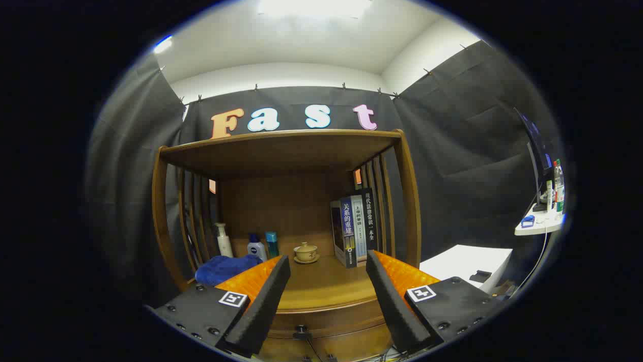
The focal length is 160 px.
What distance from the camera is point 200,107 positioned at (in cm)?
97.0

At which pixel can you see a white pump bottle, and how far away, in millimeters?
(223,240), 450 millimeters

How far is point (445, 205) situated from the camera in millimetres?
901

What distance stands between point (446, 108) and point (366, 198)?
3.958 feet

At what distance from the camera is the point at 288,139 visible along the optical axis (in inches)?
11.28

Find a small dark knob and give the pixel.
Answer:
[302,330]

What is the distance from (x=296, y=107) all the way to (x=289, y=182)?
890mm

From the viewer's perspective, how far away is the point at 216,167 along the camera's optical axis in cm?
38.4

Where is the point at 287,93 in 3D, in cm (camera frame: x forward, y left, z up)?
(118.5, 29.0, 85.6)

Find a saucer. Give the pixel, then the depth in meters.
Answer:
(307, 260), 0.484 meters

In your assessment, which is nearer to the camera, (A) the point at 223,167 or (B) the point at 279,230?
(A) the point at 223,167

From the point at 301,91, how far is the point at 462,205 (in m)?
1.622

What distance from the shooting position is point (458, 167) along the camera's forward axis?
0.822m

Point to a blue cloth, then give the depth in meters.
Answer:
(224, 268), 0.305 meters

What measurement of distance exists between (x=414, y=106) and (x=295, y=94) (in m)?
1.088

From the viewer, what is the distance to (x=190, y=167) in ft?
1.114

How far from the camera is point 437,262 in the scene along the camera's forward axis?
50.4 cm

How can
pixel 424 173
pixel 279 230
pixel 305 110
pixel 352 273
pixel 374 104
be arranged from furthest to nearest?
pixel 374 104 → pixel 305 110 → pixel 424 173 → pixel 279 230 → pixel 352 273

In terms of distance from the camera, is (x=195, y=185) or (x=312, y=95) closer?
(x=195, y=185)

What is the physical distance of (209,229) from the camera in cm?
42.6

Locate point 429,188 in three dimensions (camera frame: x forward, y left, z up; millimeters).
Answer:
(1034, -806, -57)

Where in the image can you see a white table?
(466, 261)

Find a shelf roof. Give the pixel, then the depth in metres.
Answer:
(280, 146), 0.313 metres
